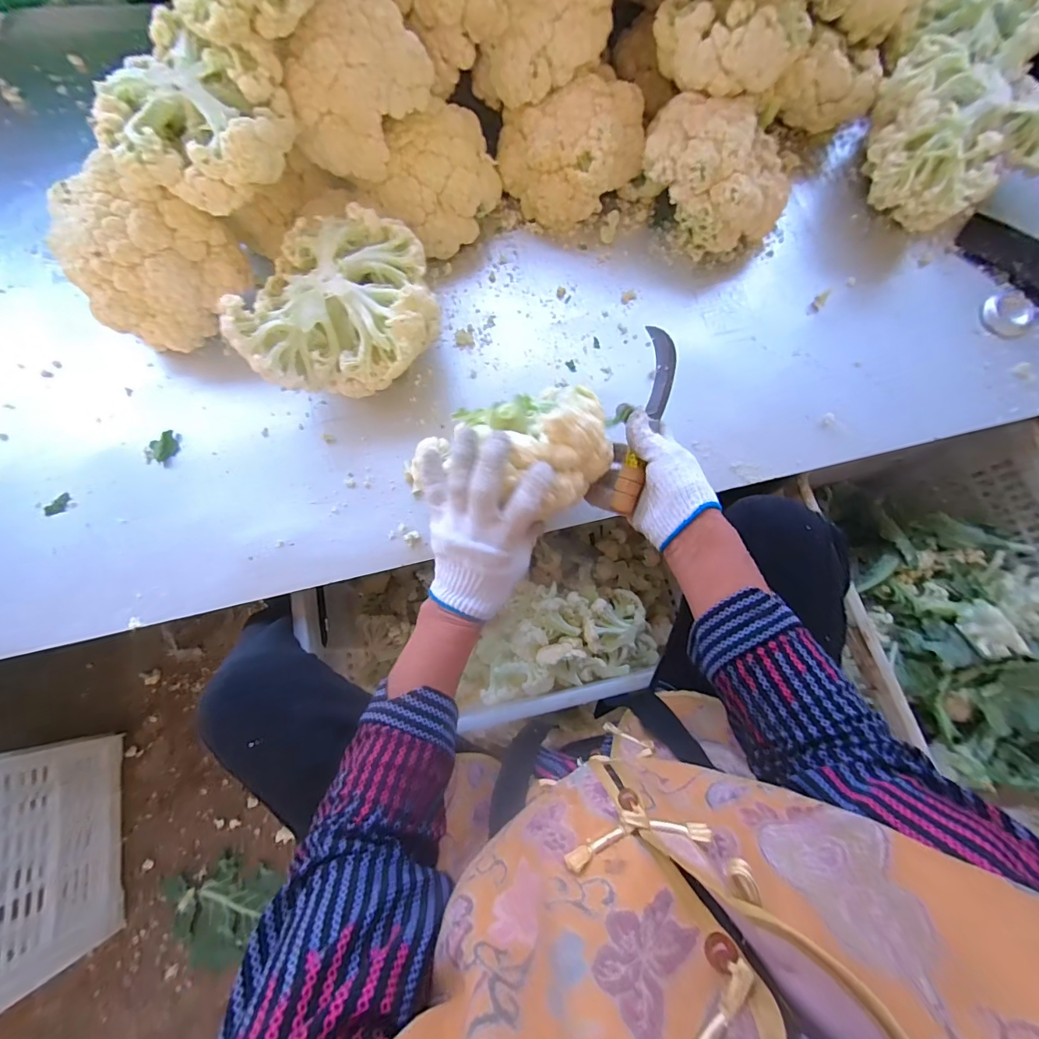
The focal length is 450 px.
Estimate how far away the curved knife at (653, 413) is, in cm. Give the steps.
Edge pixels: (665, 332), (623, 515)
Actual span across the view ≈ 18.3 cm
Span in the image = sqrt((665 - 623)^2 + (515 - 332)^2) = 188 px
Depth = focal length * actual span / span in the image = 450 * 18.3 / 188 = 43.8 cm
